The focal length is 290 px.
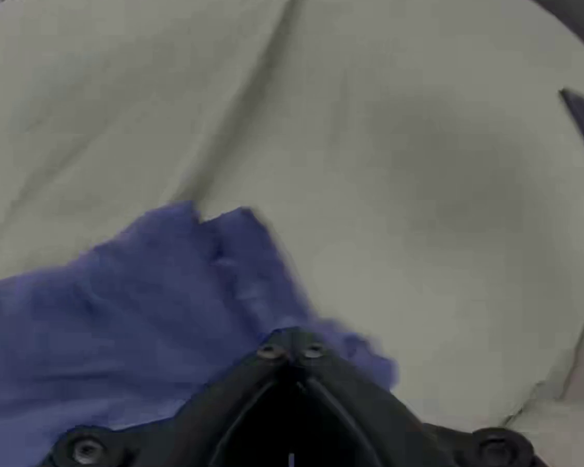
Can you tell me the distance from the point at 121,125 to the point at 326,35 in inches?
8.85

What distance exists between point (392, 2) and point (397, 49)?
139 mm

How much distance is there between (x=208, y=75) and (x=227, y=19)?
4.50 inches

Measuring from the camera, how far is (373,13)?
0.292 meters

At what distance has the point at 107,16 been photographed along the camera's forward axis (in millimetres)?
303

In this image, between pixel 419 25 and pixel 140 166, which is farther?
pixel 419 25

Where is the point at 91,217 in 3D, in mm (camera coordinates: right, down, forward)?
(-142, -8, 179)

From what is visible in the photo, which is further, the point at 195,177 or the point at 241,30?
the point at 241,30

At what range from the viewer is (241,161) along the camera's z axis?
199 mm

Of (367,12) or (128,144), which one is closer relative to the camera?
(128,144)

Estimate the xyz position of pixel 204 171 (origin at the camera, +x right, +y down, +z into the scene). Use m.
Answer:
(-0.061, -0.042, 0.195)

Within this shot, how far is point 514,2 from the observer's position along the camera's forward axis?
382mm

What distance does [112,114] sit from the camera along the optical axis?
216 millimetres

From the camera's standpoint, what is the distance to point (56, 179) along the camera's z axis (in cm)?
19.0

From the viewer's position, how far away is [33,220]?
17.5cm

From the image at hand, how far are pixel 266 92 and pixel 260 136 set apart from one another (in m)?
0.049

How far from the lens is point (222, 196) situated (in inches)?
7.50

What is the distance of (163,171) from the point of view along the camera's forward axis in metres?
0.194

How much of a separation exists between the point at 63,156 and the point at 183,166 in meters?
0.122

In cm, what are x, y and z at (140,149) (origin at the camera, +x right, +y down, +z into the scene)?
(-11.7, -6.3, 20.1)

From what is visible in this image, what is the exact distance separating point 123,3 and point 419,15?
451 millimetres
